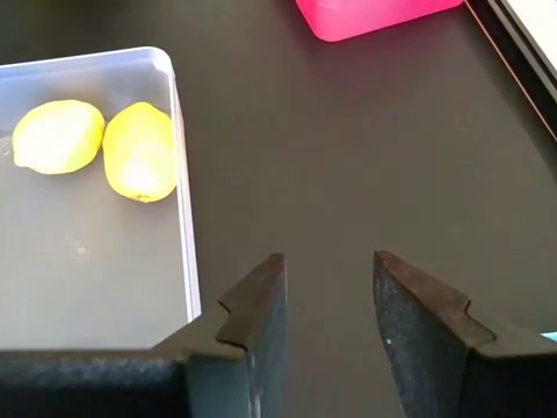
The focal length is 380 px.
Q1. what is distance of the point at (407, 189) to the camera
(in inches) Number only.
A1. 12.1

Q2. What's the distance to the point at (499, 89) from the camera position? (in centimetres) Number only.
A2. 34.6

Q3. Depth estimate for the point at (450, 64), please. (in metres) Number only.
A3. 0.359

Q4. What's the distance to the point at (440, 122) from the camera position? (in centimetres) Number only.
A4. 33.3

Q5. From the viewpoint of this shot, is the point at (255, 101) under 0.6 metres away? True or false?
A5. true

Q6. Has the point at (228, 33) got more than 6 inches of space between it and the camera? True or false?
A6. true

